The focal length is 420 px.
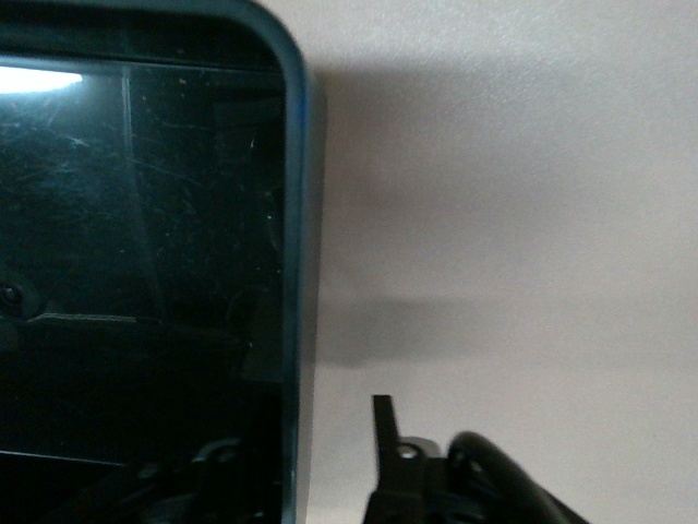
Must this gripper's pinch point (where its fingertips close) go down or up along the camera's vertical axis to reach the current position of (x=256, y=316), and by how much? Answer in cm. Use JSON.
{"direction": "up", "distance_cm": 3.7}

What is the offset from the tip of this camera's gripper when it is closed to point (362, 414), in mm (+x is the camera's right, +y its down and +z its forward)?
(16, 19, 56)

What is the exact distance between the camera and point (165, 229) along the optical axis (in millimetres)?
173

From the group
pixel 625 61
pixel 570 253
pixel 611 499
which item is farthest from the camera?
pixel 611 499

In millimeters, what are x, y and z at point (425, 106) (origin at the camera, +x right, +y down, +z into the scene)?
(28, -59, 159)

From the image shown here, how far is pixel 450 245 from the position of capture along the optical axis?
0.180m

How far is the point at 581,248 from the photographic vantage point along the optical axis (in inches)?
6.99

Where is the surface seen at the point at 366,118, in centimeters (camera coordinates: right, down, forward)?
(0.6, -5.6, 16.2)

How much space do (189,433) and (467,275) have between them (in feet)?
0.518

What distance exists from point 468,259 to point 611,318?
74 millimetres

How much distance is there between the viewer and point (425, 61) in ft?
0.503

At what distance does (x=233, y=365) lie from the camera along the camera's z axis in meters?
0.196

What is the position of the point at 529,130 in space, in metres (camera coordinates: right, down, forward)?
(0.068, -0.051, 0.160)

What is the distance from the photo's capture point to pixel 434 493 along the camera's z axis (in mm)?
105

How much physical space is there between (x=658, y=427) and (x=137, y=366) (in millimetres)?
261

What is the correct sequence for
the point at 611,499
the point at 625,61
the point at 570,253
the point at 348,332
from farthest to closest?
1. the point at 611,499
2. the point at 348,332
3. the point at 570,253
4. the point at 625,61

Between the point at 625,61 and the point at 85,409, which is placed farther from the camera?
the point at 85,409

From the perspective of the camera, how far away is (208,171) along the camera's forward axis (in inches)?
6.43

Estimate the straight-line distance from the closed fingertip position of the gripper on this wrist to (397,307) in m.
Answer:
0.059

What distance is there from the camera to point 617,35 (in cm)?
14.7

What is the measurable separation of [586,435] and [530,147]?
156 millimetres

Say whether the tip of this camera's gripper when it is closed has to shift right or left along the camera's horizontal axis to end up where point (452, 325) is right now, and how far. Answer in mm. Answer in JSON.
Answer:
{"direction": "right", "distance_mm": 57}

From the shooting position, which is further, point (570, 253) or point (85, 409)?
point (85, 409)

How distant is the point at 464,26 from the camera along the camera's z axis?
0.149 meters

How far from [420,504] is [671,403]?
188 millimetres

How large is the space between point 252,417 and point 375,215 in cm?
11.6

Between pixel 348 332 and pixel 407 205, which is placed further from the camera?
pixel 348 332
